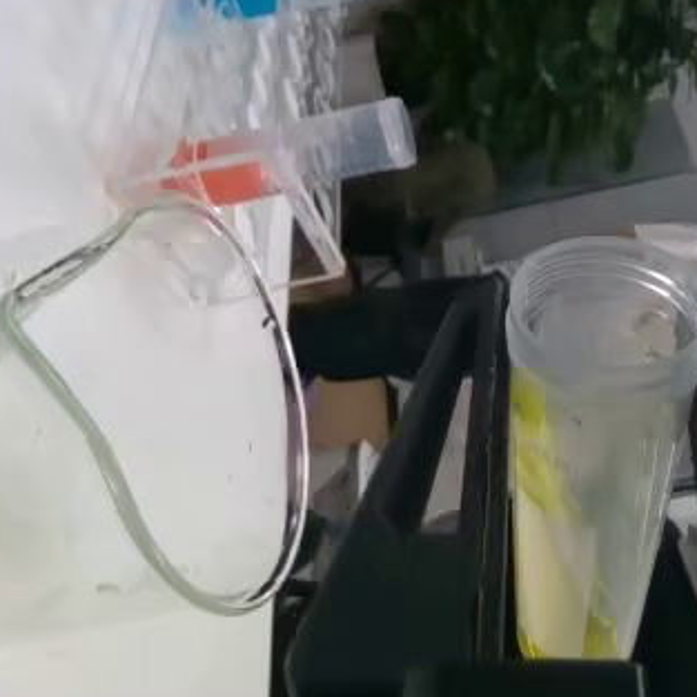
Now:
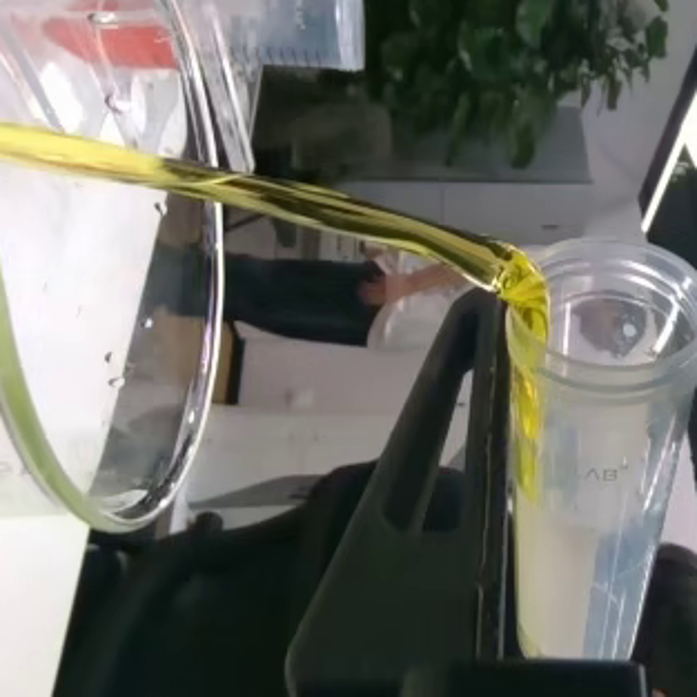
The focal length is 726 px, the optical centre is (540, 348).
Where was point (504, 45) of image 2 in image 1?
[582, 57]
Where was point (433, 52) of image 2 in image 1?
[516, 80]
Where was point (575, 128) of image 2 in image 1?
[670, 118]
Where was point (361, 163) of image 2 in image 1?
[469, 202]
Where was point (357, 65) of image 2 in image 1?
[409, 159]
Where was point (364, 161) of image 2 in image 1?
[471, 199]
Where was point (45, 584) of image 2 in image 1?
[242, 646]
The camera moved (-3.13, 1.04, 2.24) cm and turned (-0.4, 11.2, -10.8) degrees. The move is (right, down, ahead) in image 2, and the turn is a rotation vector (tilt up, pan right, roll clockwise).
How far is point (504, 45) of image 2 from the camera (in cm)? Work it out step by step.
In image 1: (582, 57)
Lens distortion: small
Corrected for the turn = (582, 57) rotated by (0.4, -11.2, 10.8) degrees = (495, 51)
Disparity in x = 495 - 504 = -9 px, too small to triangulate
Depth by eye ≈ 274.3 cm
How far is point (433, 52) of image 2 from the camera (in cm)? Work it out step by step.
In image 1: (516, 80)
Lens distortion: small
Corrected for the turn = (516, 80) rotated by (0.4, -11.2, 10.8) degrees = (425, 56)
Disparity in x = 425 - 433 = -8 px, too small to triangulate
Depth by eye ≈ 272.7 cm
